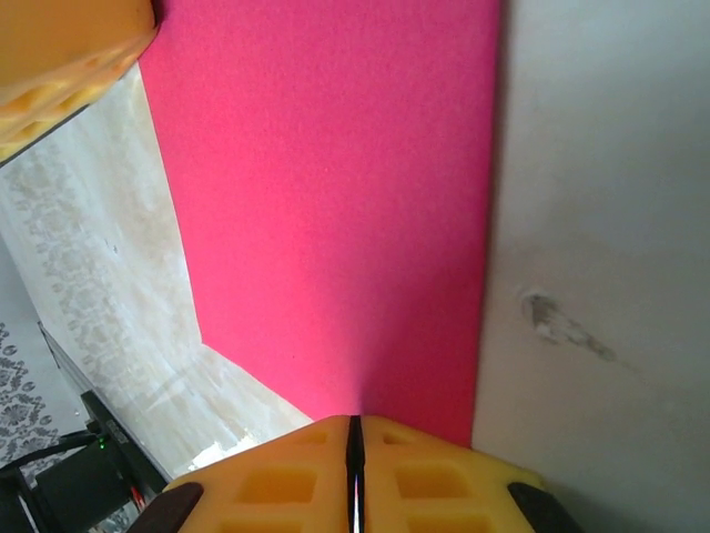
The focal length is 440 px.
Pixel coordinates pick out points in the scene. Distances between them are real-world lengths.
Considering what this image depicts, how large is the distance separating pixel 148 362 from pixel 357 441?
0.569ft

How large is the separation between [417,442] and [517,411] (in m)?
0.020

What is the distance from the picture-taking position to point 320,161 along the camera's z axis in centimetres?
7.4

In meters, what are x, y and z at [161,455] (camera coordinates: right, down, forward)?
(-0.133, 0.126, 0.297)

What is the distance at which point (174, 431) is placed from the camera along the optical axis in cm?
23.4

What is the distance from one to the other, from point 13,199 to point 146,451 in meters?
0.220

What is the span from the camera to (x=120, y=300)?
211 mm

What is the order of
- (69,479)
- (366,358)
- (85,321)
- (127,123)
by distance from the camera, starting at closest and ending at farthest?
(366,358), (127,123), (85,321), (69,479)

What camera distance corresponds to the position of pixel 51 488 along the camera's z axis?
0.341 metres

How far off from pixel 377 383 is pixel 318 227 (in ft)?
0.106

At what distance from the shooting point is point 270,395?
125 mm

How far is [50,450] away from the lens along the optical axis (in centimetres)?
37.0

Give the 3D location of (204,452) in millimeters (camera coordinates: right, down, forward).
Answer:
(-71, 86, 205)

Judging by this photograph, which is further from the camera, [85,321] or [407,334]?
[85,321]

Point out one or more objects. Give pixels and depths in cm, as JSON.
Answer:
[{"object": "paper", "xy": [333, 200], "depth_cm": 7.5}]

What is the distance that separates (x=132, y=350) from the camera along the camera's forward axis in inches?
9.22

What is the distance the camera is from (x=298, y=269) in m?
0.090

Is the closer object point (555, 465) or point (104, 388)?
point (555, 465)
